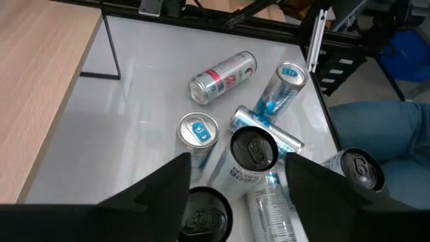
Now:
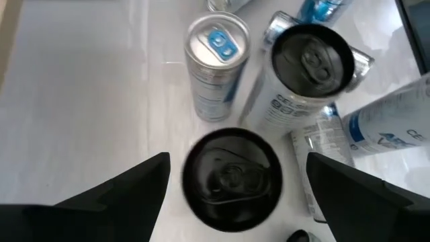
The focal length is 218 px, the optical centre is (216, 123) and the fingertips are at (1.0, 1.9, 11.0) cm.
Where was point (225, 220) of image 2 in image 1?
out of view
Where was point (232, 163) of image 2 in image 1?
[202, 209]
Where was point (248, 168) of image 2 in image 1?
[212, 212]
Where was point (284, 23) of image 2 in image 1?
[244, 114]
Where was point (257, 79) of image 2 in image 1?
[222, 154]
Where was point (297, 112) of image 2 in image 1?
[246, 179]
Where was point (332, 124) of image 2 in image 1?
[275, 189]
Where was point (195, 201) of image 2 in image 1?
[179, 232]
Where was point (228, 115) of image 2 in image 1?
[200, 178]
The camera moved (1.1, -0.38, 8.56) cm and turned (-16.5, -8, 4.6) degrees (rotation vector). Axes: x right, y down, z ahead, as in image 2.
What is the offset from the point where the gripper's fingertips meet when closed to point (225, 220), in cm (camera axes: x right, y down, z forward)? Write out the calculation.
In image 1: out of view, so can't triangulate
Depth ~ 11.1 cm
Right of the camera = (x - centre x) * depth / focal length = (225 - 216) * 11.1 / 218 = 0.5 cm
Down from the camera = (y - centre y) * depth / focal length = (220 - 123) * 11.1 / 218 = 4.9 cm
From the fingertips = (right, down, depth) - fingertips = (0.5, 4.9, 11.1) - (1.0, 1.9, 11.0) = (-0.5, 3.0, 0.1) cm
Would closing now pinch that exact spot? no
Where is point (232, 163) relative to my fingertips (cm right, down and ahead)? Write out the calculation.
In image 1: (202, 209)
Lens distortion: small
Corrected for the turn = (202, 209) rotated by (16.5, 8, -4.6) degrees = (237, 142)
Parallax in y = 142 - 163 = -21 px
Pixels from centre = 142 - 123 = 19 px
Depth = (focal length * move down - pixels from centre * move ahead) / parallax = (218 * (-0.38) - 19 * 8.56) / (-21) = (-82.84 - 162.64) / (-21) = -245.48 / (-21) = 11.7 cm
Right of the camera = (x - centre x) * depth / focal length = (232 - 216) * 11.7 / 218 = 0.9 cm
Down from the camera = (y - centre y) * depth / focal length = (163 - 123) * 11.7 / 218 = 2.1 cm
From the fingertips = (right, down, depth) - fingertips = (0.9, 2.1, 11.7) - (1.0, 1.9, 11.0) = (-0.1, 0.2, 0.7) cm
Would closing now pinch that exact spot? maybe
